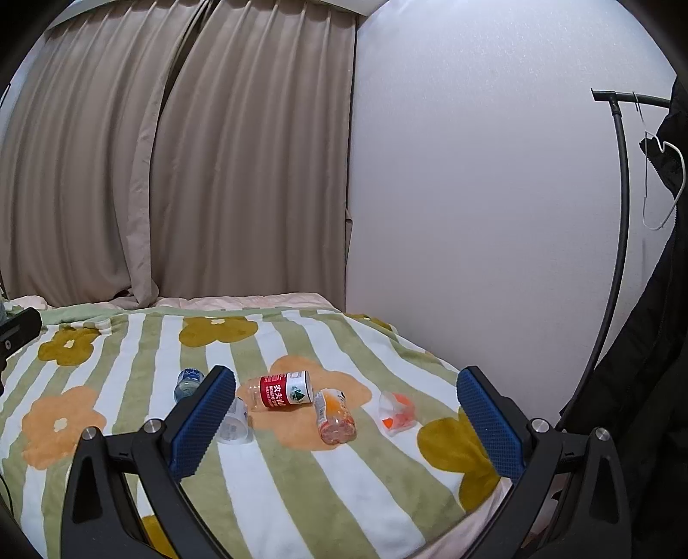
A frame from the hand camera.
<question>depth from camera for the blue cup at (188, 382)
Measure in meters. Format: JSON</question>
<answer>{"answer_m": 0.402}</answer>
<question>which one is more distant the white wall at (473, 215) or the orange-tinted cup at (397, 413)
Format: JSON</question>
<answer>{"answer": "white wall"}</answer>
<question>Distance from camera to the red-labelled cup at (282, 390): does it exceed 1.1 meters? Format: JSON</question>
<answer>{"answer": false}</answer>
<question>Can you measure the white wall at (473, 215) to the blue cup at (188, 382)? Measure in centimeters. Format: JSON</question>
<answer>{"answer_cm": 81.3}</answer>
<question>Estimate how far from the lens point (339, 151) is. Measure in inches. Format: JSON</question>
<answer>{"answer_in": 48.8}</answer>
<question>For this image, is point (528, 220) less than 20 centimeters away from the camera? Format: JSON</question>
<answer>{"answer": false}</answer>
